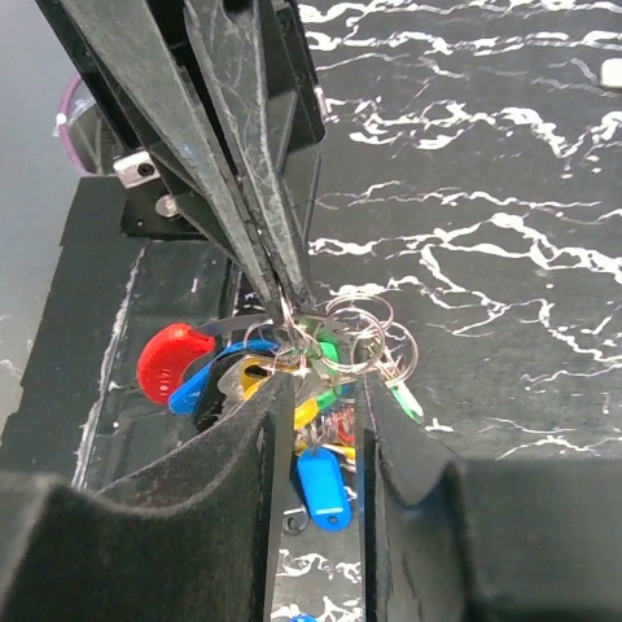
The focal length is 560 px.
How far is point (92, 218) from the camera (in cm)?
40.8
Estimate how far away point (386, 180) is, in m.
0.42
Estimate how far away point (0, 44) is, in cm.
50.6
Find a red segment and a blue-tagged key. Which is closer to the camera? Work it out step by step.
Red segment: at (179, 344), depth: about 20.2 cm
Blue-tagged key: at (316, 463), depth: about 29.8 cm
Comparison: 20.2 < 29.8
Closer to the camera: red segment
